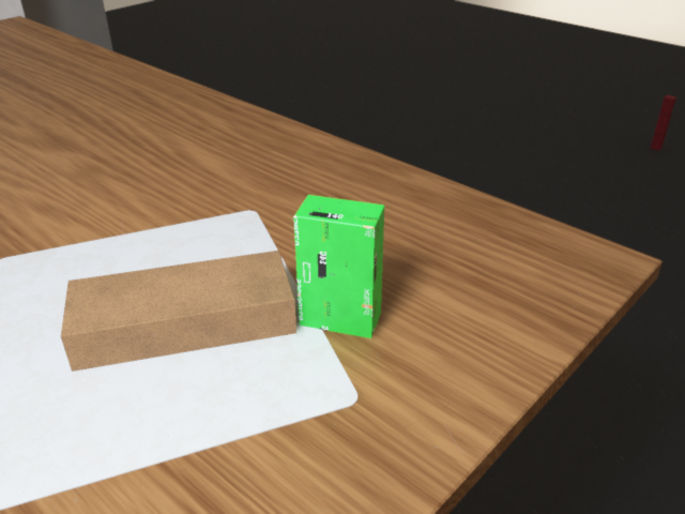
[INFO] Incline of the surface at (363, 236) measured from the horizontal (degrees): 90
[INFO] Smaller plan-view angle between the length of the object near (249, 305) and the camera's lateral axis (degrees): 14
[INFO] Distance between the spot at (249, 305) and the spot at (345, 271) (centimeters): 10
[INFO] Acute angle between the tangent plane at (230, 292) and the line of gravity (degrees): 90
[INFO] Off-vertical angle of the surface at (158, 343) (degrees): 0
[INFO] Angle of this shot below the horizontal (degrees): 35
